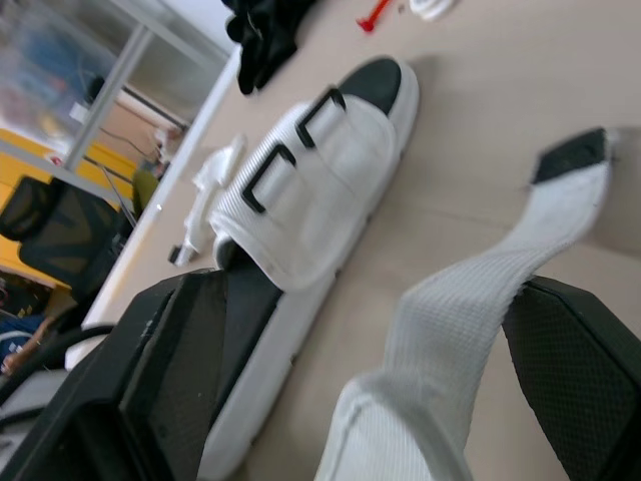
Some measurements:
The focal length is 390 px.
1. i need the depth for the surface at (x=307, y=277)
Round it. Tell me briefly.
About 20 cm from the camera.
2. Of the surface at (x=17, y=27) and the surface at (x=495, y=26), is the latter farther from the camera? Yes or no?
no
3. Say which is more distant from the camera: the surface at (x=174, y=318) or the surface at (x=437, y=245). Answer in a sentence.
The surface at (x=437, y=245) is the farther one.
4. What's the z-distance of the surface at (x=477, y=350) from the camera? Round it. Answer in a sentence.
I'd estimate 8 cm.
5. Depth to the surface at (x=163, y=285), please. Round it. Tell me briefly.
Close to 8 cm.
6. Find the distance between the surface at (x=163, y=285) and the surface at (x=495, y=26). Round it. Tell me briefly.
Close to 22 cm.
